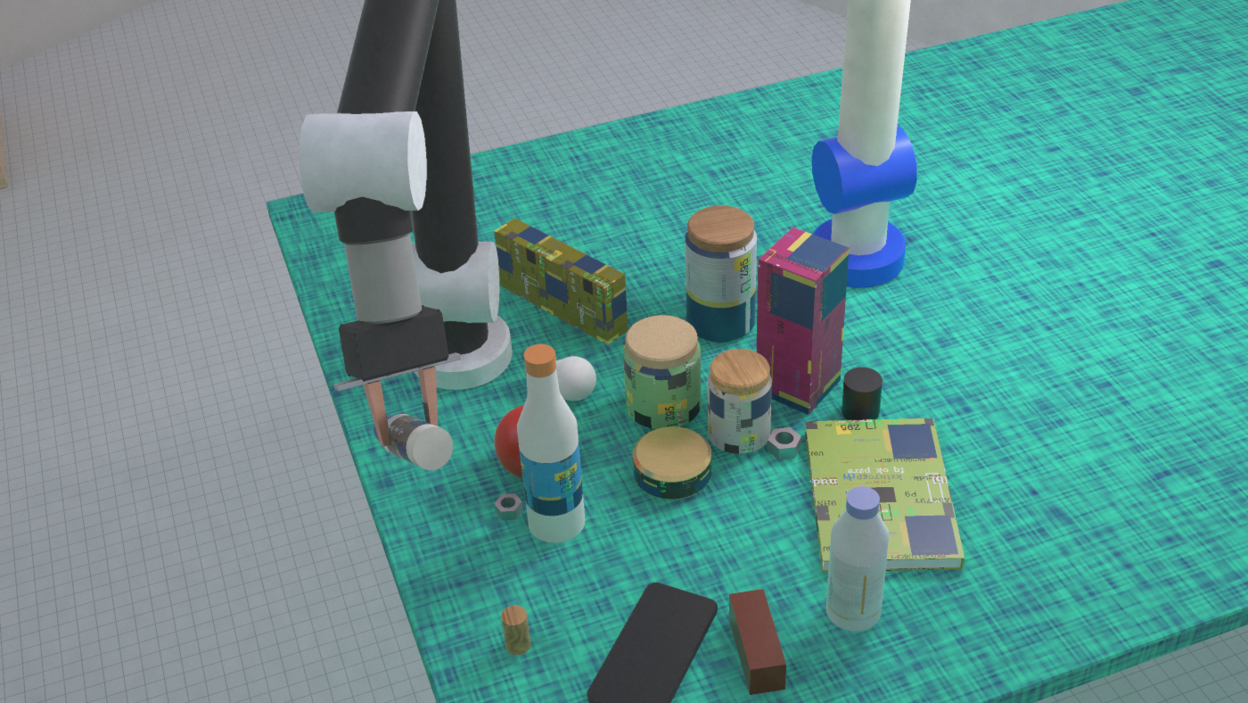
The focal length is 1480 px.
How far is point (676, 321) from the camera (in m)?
1.648
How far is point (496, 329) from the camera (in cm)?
176.3
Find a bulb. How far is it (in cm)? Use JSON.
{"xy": [574, 377], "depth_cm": 167.7}
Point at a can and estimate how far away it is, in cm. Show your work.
Position in the image: (672, 463)
Edges: (633, 463), (710, 463)
Size in pixels = 710 − 633 = 77 px
Actual size ≈ 8.2 cm
Distance from the camera = focal length × actual size / size in pixels = 1480 × 8.2 / 77 = 157.6 cm
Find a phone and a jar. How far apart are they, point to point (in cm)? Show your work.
Phone: pixel (654, 647), depth ≈ 142.1 cm
Jar: pixel (739, 401), depth ≈ 157.5 cm
Gap in the image plane ≈ 24.8 cm
Depth gap = 157.5 − 142.1 = 15.4 cm
Distance = √(gap in the image plane² + depth gap²) = √(24.8² + 15.4²) = 29.2 cm
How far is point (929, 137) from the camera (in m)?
2.113
